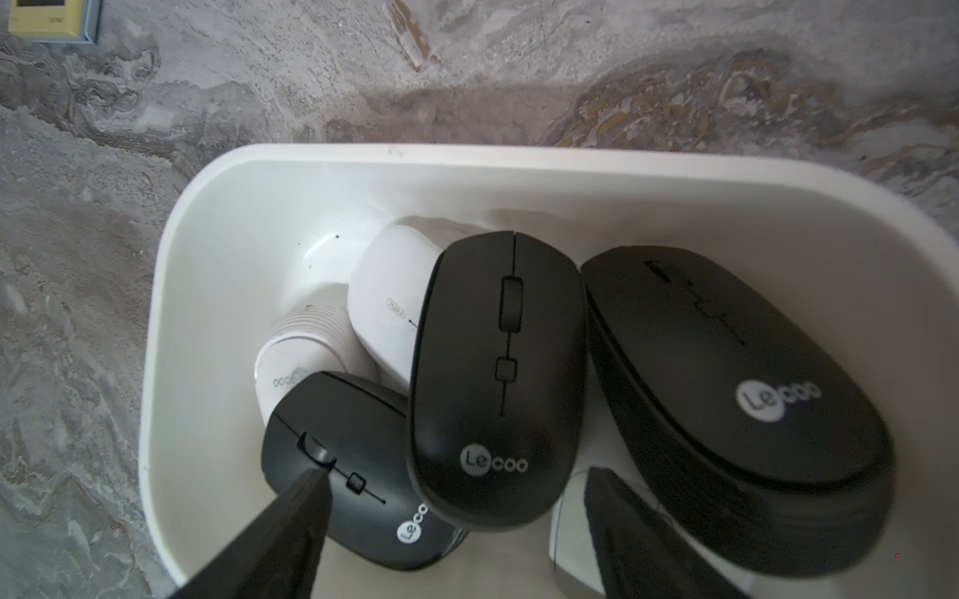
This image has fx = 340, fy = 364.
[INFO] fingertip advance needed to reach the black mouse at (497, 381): 1.6cm
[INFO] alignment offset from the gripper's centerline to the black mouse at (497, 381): right 1.0cm, then up 2.2cm
